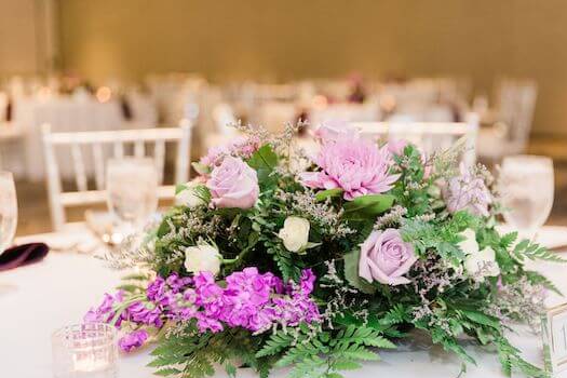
0.04m of clearance, enough for the wine glass near 527,192?
(A) Yes (B) No
Answer: B
Depth reading at the purple stock flower near 213,304?
(A) 0.69m (B) 1.25m
Answer: B
Okay, and how long is the purple stock flower near 213,304?
(A) 1.42m (B) 0.78m (C) 0.43m (D) 0.23m
Answer: D
From this vantage point, how far off is the floral centerpiece near 325,261?
(A) 1.29m (B) 2.19m
Answer: A
